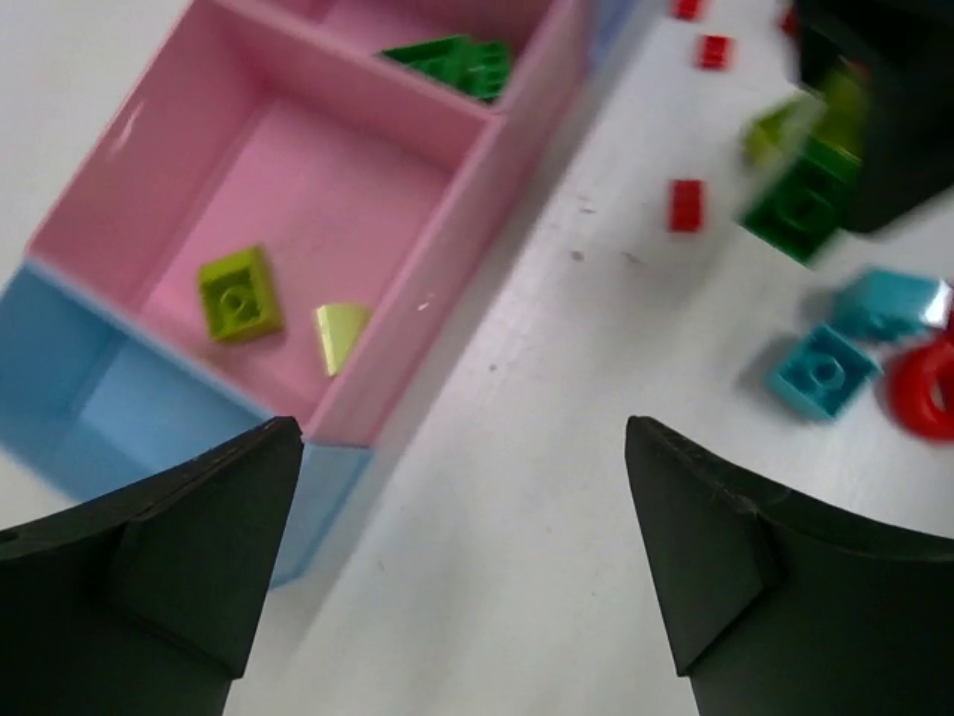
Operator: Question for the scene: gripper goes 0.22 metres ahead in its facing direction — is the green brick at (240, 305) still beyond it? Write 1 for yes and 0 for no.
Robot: 0
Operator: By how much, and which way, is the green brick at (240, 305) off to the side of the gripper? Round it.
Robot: It comes to 12 centimetres left.
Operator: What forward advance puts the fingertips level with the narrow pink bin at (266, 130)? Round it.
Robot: I'd say 23 centimetres.
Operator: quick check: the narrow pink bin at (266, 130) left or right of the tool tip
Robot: left
